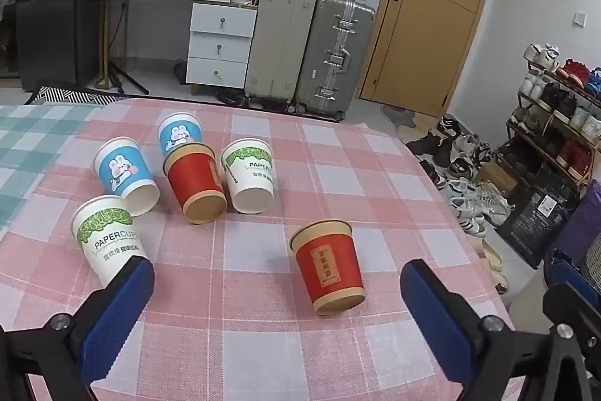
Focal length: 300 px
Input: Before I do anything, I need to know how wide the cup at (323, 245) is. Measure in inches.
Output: 2.4 inches
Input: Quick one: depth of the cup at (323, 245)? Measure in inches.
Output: 11.9 inches
